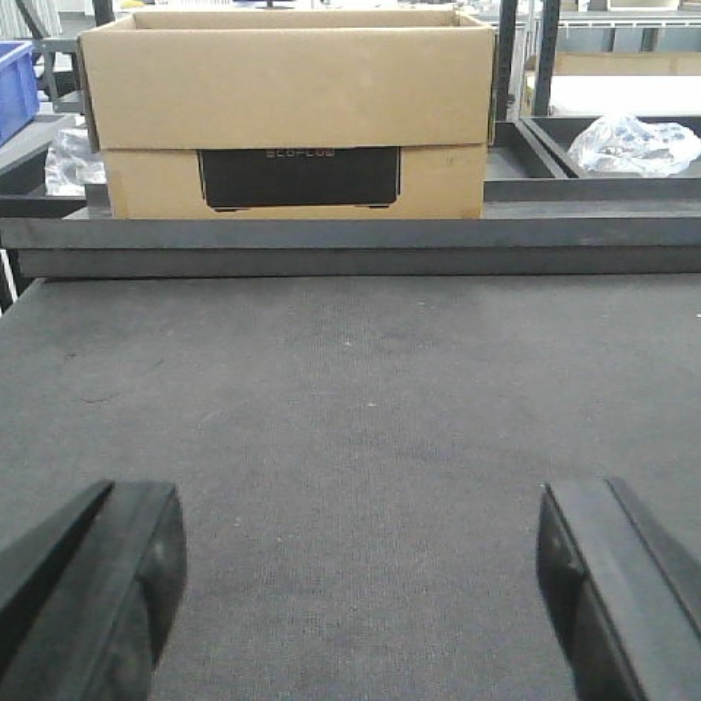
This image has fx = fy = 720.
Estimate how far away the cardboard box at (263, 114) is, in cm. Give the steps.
True span: about 46.3 cm
Opposite edges: (92, 114), (488, 114)
Span in the image = 488 - 92 = 396 px
Depth = focal length * true span / span in the image = 720 * 46.3 / 396 = 84.2 cm
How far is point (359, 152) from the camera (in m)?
0.882
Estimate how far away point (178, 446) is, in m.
0.619
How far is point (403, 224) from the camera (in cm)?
88.8
